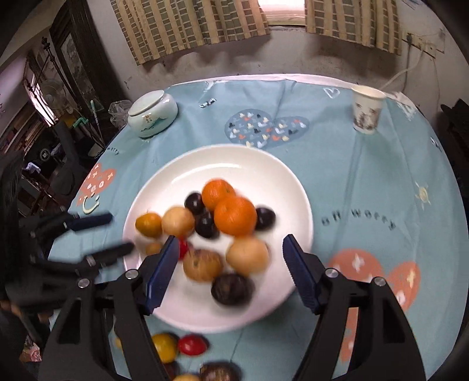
Is the 2 cm finger gap wide enough to fit the pale round fruit seen at <248, 253>? Answer yes or no.
Answer: no
In this photo, which way must the pale round fruit seen at <248, 253> travel vertically to reach the paper cup: up or down?
Answer: up
On the image's horizontal axis, does the dark cherry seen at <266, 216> fall left or right of the paper cup?
Answer: left
